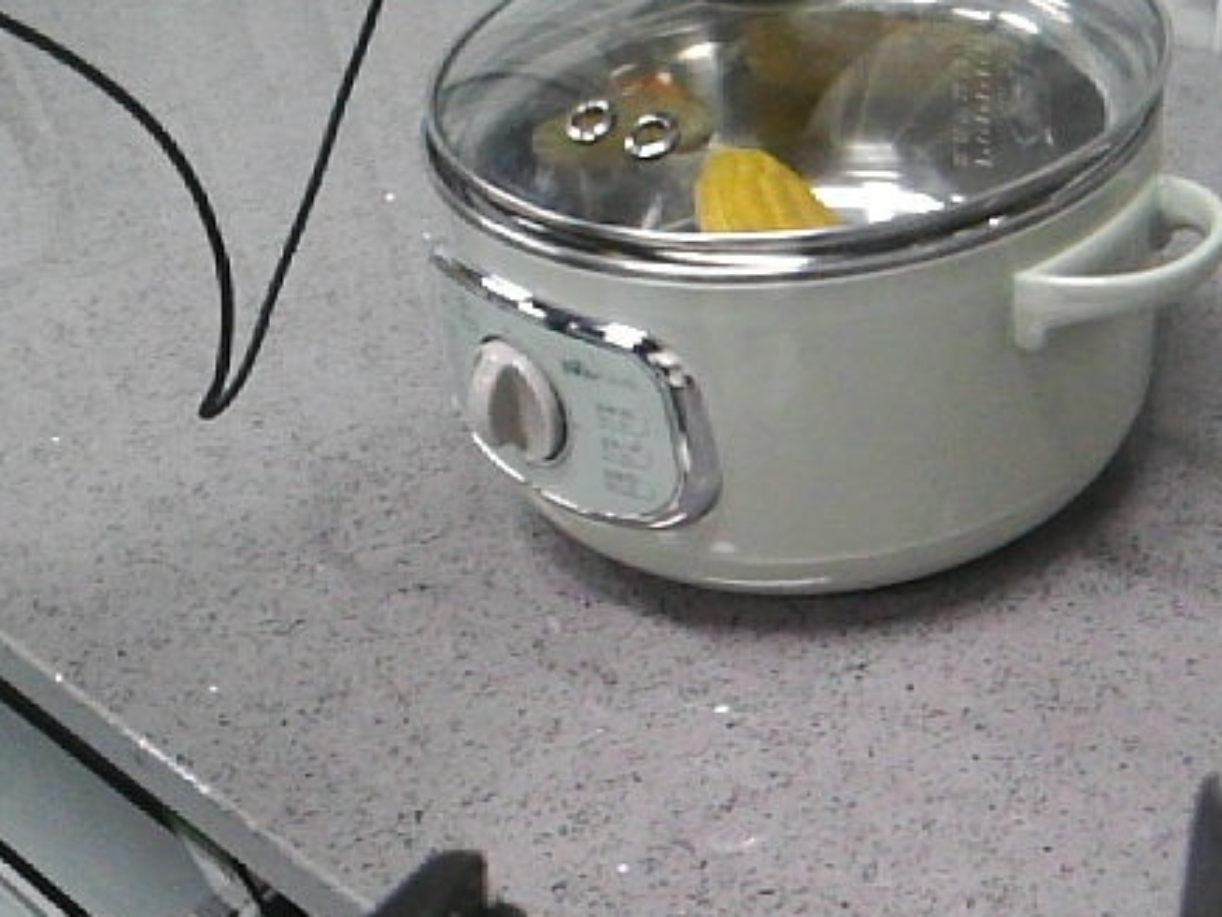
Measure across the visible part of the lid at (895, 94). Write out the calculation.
True span ~ 22.7 cm
Edge pixels: (430, 150), (1165, 62)
Span in the image = sqrt((1165 - 430)**2 + (150 - 62)**2) = 740 px
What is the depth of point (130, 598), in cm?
49.3
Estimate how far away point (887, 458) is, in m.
0.405
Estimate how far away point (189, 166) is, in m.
0.742
